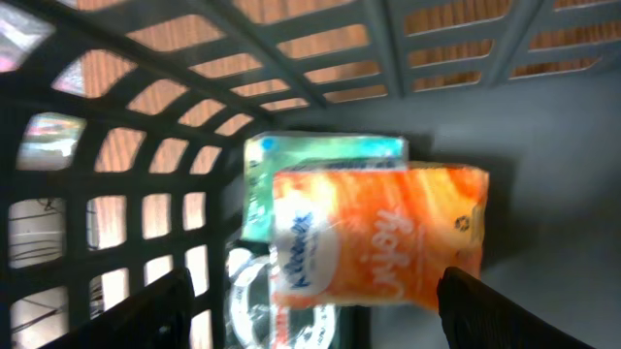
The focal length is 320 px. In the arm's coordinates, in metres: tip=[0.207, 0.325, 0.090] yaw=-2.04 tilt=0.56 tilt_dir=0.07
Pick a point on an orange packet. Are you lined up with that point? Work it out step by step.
Orange packet: at (375, 228)
Going straight down, the gripper lands at: (323, 272)
Error right in the picture ≈ 0.018 m
Error up in the picture ≈ 0.016 m
Picture right, in the arm's axes = (cos(yaw), sin(yaw)) = (cos(-2.04), sin(-2.04)) = (-0.452, -0.892)
Picture up, in the arm's axes = (-sin(yaw), cos(yaw)) = (0.892, -0.452)
Move = error right × picture right + error up × picture up = 0.018 × (-0.452, -0.892) + 0.016 × (0.892, -0.452) = (0.006, -0.023) m
Goal = tip + move = (0.207, 0.325) + (0.006, -0.023) = (0.213, 0.302) m
Distance to move = √(0.006² + (-0.023)²) = 0.024 m
Lined up (within 0.02 m)? 0.024 ≥ 0.02, so no
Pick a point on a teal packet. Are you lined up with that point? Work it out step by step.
Teal packet: at (277, 150)
Going straight down, the gripper lands at: (323, 272)
Error right in the picture ≈ -0.030 m
Error up in the picture ≈ 0.045 m
Picture right, in the arm's axes = (cos(yaw), sin(yaw)) = (cos(-2.04), sin(-2.04)) = (-0.452, -0.892)
Picture up, in the arm's axes = (-sin(yaw), cos(yaw)) = (0.892, -0.452)
Move = error right × picture right + error up × picture up = -0.030 × (-0.452, -0.892) + 0.045 × (0.892, -0.452) = (0.054, 0.006) m
Goal = tip + move = (0.207, 0.325) + (0.054, 0.006) = (0.261, 0.331) m
Distance to move = √(0.054² + 0.006²) = 0.054 m
Lined up (within 0.02 m)? 0.054 ≥ 0.02, so no
